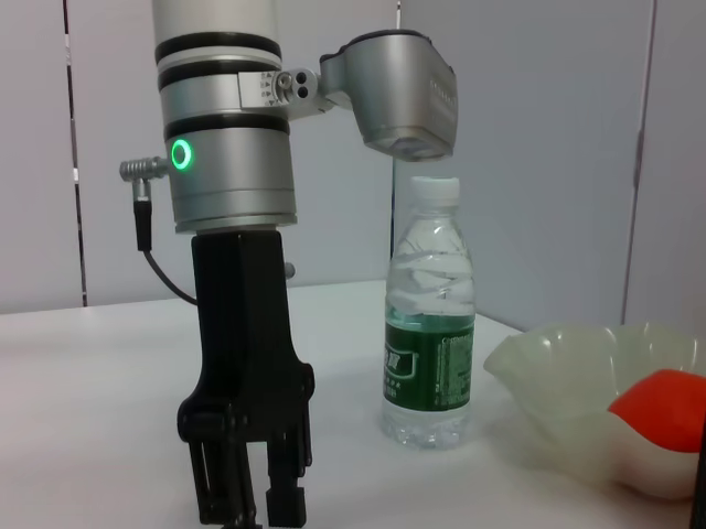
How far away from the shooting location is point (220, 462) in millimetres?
280

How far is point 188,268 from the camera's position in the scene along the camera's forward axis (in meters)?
0.83

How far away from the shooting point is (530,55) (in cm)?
67.1

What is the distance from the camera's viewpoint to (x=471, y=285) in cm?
43.0

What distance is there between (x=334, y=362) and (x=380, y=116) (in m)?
0.37

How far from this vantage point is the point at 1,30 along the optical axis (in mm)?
705

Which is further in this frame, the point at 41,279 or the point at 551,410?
the point at 41,279

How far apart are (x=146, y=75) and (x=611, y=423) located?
0.64 metres

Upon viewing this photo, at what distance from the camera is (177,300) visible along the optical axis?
0.81 m

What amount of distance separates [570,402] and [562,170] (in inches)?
9.73

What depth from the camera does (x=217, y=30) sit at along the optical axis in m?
0.27

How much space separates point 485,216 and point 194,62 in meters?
0.53

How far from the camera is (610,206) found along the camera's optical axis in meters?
0.60

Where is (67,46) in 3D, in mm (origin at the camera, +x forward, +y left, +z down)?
(734, 318, -239)

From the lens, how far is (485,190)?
0.75m

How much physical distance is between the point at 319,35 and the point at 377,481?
0.61 meters

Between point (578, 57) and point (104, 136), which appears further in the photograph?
point (104, 136)

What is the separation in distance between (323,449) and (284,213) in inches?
8.31

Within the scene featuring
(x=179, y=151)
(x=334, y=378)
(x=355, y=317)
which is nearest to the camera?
(x=179, y=151)

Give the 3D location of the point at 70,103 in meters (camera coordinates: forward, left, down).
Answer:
(0.745, 0.321, -0.180)

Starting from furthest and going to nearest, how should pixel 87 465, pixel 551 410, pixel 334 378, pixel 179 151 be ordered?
pixel 334 378 → pixel 551 410 → pixel 87 465 → pixel 179 151

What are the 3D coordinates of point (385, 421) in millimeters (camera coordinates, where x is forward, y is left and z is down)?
(460, -17, 107)

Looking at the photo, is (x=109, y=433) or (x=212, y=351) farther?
(x=109, y=433)
